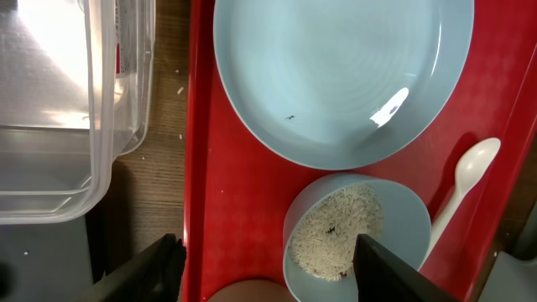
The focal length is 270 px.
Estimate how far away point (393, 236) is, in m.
0.237
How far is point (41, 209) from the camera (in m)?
0.101
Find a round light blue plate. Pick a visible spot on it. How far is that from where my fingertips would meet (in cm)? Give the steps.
Where the fingertips would meet: at (266, 248), depth ≈ 9.5 cm
Round light blue plate: at (340, 68), depth ≈ 20.4 cm
Forward = object depth − fingertip depth = 20.4 − 9.5 = 10.9 cm
Right of the fingertips ≈ 5.4 cm
Down from the fingertips ≈ -9.7 cm
Distance = √(forward² + right² + down²) = √(10.9² + 5.4² + (-9.7)²) = 15.6 cm
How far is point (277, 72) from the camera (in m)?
0.196
